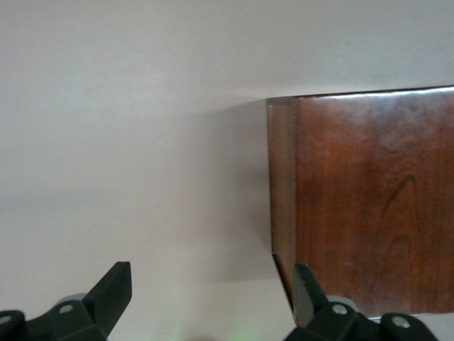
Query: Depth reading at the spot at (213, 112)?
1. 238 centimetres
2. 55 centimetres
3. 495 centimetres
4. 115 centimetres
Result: 2.
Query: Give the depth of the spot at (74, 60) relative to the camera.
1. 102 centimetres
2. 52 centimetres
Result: 2.
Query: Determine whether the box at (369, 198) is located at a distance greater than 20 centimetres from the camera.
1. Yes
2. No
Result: 1.
